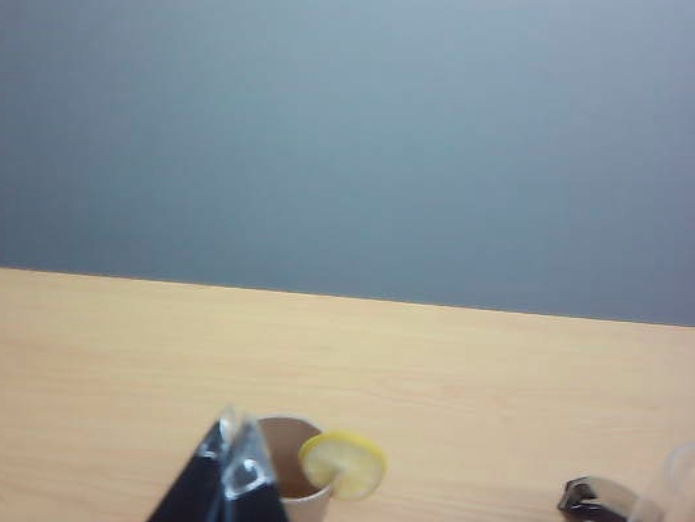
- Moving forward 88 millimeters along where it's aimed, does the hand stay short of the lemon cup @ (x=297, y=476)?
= yes
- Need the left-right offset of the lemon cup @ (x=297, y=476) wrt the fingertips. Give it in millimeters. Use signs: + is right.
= +13
